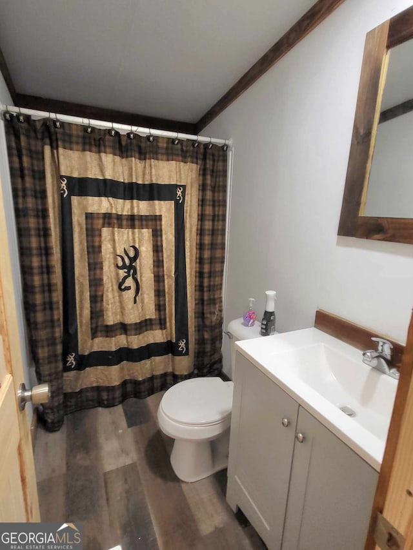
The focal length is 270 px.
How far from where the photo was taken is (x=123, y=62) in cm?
161

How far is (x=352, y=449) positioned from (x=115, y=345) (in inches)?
63.6

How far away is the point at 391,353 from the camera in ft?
3.27

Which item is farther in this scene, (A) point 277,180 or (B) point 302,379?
(A) point 277,180

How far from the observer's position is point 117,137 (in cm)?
172

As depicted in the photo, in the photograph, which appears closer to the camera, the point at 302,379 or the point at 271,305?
the point at 302,379

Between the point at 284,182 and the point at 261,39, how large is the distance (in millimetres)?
725

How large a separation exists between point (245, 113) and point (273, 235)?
0.85m

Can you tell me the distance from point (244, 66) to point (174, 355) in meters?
1.99

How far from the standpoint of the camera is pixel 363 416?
98cm

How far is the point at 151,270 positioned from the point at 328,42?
155cm

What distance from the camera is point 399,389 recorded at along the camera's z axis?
0.38 metres

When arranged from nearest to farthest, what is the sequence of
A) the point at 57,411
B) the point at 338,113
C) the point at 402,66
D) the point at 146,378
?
the point at 402,66, the point at 338,113, the point at 57,411, the point at 146,378

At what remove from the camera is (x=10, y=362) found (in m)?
0.67

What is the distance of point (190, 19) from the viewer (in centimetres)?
128

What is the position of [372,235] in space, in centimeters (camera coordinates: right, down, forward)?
(64, -16, 106)

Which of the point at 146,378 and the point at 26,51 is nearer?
the point at 26,51

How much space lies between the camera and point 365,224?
109cm

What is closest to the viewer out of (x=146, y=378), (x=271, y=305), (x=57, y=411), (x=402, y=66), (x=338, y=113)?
(x=402, y=66)

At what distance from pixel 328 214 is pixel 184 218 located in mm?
1022

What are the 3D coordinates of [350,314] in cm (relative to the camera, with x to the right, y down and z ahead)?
(62, 17, 119)

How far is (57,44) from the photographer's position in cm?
146

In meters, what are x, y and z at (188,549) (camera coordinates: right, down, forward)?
(-0.08, 1.17, 1.16)
